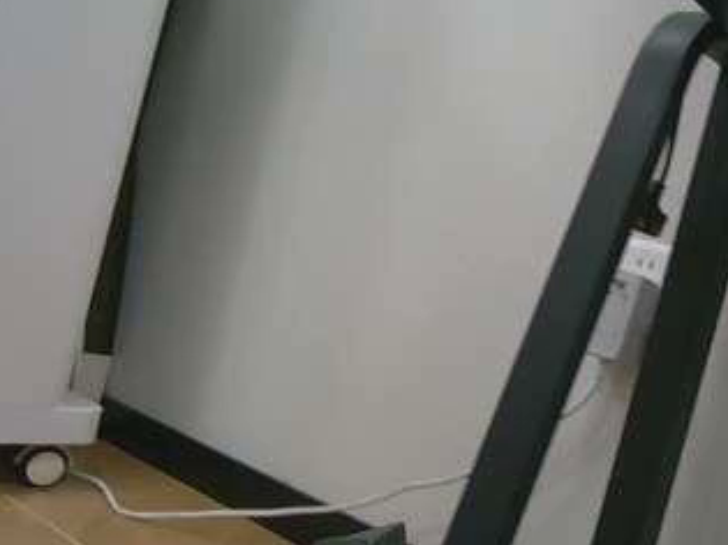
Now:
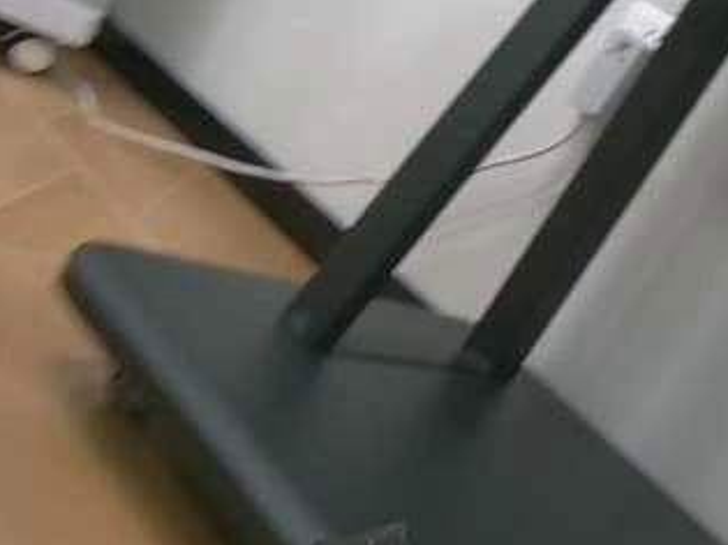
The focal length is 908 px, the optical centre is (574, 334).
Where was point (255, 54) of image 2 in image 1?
[259, 392]
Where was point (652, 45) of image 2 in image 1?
[655, 274]
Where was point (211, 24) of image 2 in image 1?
[208, 376]
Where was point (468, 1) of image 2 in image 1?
[452, 283]
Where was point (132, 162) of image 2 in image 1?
[171, 543]
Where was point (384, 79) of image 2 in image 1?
[394, 379]
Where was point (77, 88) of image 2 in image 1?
[95, 486]
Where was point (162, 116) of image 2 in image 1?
[186, 486]
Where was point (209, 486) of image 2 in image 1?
out of view
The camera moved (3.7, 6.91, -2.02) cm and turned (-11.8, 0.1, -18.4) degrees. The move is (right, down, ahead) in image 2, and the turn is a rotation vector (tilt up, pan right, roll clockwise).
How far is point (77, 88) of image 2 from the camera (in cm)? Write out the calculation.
In image 1: (95, 486)
Lens distortion: small
Without the rotation = (95, 486) rotated by (11.8, -0.1, 18.4) degrees = (97, 141)
Parallax in y = 141 - 88 = 53 px
Pixels from centre = 141 - 334 = -193 px
Depth = (focal length × move down - pixels from centre × move ahead) / parallax = (908 × 6.91 - (-193) × (-2.02)) / 53 = (6274.28 - 389.86) / 53 = 5884.42 / 53 = 111.0 cm
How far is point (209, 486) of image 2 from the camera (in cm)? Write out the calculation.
In image 1: out of view, so can't triangulate
Depth ≈ 46.0 cm
